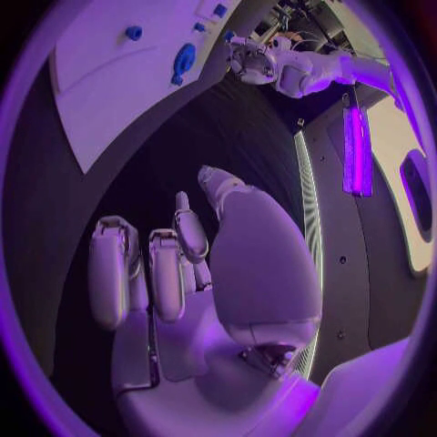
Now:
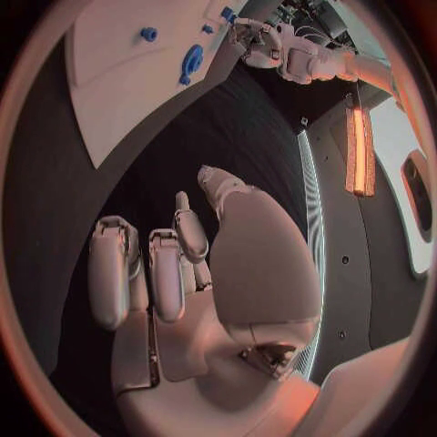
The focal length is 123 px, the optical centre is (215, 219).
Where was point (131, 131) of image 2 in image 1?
[122, 133]
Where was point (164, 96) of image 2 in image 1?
[156, 96]
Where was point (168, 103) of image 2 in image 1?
[161, 103]
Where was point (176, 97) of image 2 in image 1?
[169, 98]
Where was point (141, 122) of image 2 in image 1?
[132, 123]
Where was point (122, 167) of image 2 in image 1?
[114, 169]
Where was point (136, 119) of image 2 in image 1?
[126, 120]
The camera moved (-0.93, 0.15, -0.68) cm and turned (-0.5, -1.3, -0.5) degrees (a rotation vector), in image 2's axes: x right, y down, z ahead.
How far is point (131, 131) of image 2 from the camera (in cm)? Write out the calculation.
Same point in image 1: (122, 133)
Lens distortion: too large to triangulate
Depth ≈ 17.4 cm
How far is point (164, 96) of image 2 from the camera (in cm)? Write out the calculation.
Same point in image 1: (156, 96)
Lens distortion: too large to triangulate
Depth ≈ 19.8 cm
